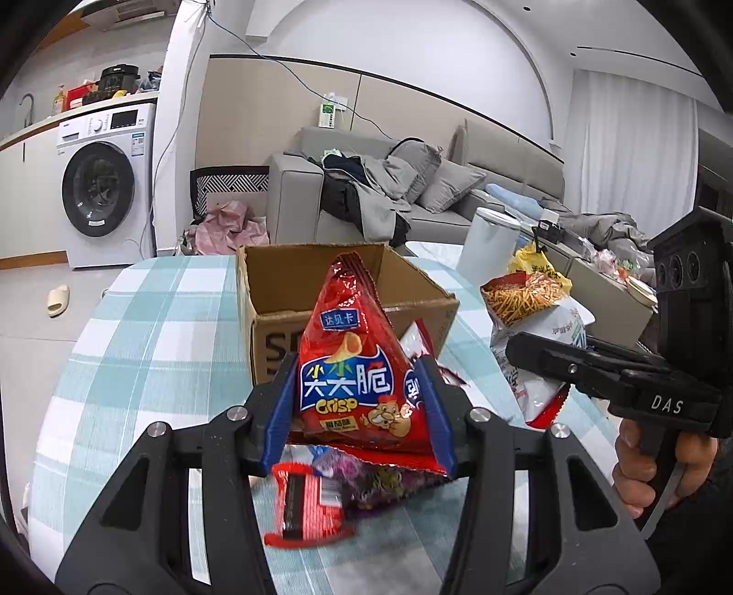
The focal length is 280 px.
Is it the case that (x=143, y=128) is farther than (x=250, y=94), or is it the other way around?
(x=250, y=94)

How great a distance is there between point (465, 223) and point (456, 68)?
161.0cm

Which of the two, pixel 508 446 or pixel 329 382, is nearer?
pixel 508 446

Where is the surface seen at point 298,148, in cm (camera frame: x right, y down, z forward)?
(-47.2, -109.1, 198.3)

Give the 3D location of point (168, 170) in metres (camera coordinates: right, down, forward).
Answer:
(-1.137, -0.696, 1.296)

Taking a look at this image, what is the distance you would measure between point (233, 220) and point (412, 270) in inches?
77.45

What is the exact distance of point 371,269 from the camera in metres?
0.49

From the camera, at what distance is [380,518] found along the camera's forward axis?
196 mm

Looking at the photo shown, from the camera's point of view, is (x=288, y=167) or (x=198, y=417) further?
(x=288, y=167)

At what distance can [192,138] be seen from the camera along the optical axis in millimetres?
1557

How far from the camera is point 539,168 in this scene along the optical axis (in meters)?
2.86

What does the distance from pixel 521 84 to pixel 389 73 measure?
183.8 cm

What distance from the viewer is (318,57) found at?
159.6cm

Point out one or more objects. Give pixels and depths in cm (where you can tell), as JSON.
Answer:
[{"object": "checked tablecloth", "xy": [151, 330], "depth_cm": 36.7}, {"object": "red crisp bag", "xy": [355, 362], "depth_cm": 10.9}, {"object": "sofa", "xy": [438, 230], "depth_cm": 185.4}, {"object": "open cardboard box", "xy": [321, 293]}]

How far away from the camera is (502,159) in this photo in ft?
8.46

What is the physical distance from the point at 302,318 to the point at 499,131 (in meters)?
3.25

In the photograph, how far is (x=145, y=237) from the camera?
1402 millimetres

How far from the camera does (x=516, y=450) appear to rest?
0.202ft
